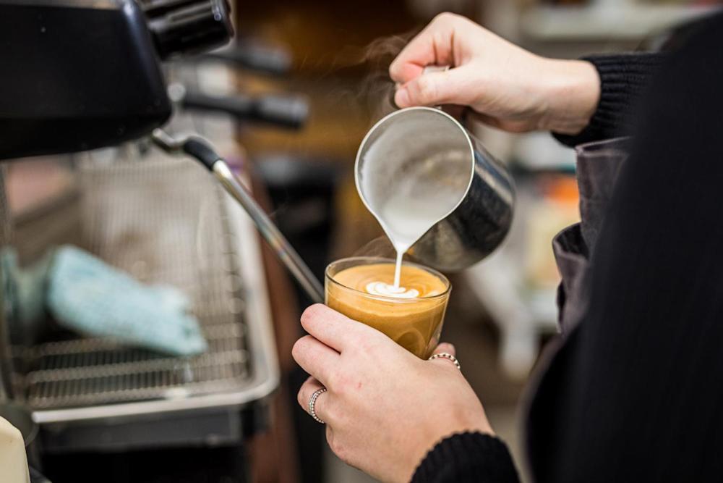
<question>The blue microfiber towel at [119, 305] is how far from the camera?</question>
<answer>Its depth is about 88.8 cm.</answer>
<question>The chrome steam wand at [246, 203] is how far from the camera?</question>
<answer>Its depth is about 71.4 cm.</answer>
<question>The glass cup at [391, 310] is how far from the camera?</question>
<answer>Its depth is about 65.1 cm.</answer>
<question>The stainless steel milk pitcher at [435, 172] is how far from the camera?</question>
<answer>Its depth is about 74.4 cm.</answer>
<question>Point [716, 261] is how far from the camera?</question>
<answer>Its depth is about 49.9 cm.</answer>
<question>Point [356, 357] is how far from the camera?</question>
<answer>Its depth is about 61.4 cm.</answer>
